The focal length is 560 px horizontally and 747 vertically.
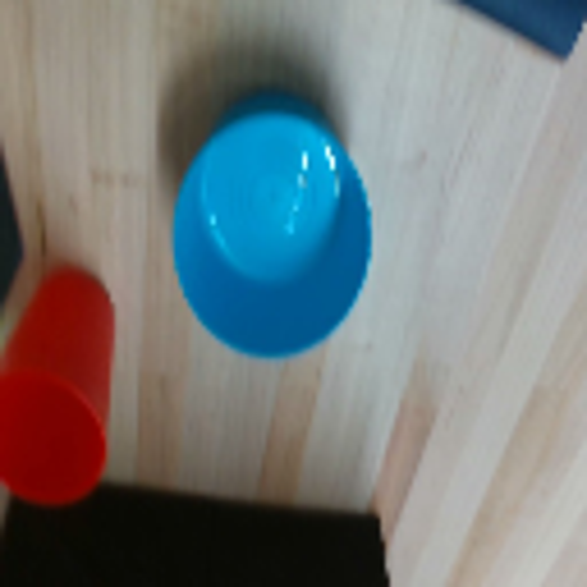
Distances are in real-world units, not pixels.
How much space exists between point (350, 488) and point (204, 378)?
14.7 centimetres

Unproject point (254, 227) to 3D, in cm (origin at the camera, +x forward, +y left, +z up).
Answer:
(37.0, 2.6, 3.2)

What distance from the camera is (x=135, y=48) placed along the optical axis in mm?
323

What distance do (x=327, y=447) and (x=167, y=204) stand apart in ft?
0.653

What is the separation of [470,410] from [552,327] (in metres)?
0.077

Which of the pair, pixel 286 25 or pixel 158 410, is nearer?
pixel 286 25

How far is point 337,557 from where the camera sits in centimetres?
45.9

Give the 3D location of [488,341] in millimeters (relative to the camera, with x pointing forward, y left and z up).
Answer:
(413, -141, -27)

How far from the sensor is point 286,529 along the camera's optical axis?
18.45 inches

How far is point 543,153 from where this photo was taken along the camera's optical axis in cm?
34.8

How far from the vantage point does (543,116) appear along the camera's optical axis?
0.337m

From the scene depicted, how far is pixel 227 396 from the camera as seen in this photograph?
437 mm

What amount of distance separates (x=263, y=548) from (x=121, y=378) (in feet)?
0.496

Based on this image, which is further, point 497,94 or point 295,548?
point 295,548

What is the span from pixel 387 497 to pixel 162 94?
30.7cm

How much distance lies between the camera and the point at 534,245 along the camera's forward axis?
14.85 inches

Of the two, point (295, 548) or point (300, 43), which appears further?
point (295, 548)

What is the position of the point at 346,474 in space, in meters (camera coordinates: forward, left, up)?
(0.474, -0.043, -0.114)

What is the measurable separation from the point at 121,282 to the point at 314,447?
0.182m

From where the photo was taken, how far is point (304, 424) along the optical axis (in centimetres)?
45.0

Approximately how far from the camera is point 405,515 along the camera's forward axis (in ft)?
1.618
